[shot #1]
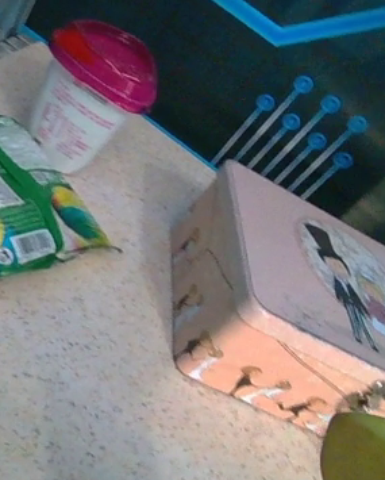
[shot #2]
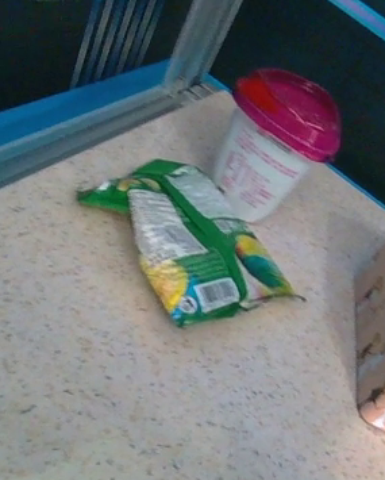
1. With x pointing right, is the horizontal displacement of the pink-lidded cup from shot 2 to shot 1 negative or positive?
Negative
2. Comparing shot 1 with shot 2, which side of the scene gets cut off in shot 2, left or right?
Right
